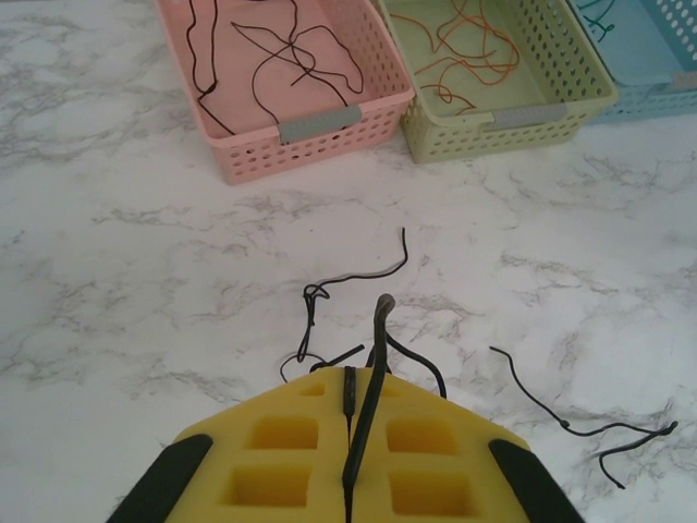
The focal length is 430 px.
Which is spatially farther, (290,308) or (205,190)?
(205,190)

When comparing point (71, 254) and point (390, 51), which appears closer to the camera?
point (71, 254)

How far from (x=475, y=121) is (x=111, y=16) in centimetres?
47.2

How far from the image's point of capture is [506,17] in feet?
1.86

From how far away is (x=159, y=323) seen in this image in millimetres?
387

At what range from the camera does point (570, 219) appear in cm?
46.4

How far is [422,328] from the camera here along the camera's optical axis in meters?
0.40

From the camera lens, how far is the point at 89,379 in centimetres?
36.4

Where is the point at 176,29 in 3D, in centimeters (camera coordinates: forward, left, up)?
(51.3, 20.7, 28.1)

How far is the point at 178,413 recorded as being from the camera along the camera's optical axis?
359 millimetres

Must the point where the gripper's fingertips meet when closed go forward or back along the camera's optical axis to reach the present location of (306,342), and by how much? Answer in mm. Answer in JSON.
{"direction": "forward", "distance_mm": 294}

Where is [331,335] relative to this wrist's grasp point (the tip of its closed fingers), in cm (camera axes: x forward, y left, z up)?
(30.0, 1.5, -3.9)

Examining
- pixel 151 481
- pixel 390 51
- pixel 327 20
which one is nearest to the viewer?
pixel 151 481

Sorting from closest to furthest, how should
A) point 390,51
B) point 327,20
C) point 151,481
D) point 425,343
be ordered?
point 151,481 < point 425,343 < point 390,51 < point 327,20

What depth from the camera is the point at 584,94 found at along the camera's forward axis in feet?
1.53

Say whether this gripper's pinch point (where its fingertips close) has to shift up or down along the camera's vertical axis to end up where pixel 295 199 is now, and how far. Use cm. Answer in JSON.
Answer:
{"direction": "up", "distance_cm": 9.3}

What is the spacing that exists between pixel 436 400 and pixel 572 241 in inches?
17.43

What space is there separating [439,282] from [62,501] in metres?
0.37

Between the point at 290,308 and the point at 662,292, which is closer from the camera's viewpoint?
the point at 290,308

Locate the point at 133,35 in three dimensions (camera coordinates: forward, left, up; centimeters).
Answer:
(52.0, 26.4, 27.8)

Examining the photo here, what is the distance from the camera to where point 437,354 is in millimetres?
395

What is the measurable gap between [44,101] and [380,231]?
404mm

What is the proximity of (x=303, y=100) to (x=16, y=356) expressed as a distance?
381 millimetres

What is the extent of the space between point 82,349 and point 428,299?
0.32 m

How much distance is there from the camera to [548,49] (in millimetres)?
508

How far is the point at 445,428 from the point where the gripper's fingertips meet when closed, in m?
0.03

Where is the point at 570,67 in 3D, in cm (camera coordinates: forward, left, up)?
(47.8, -25.4, 22.0)
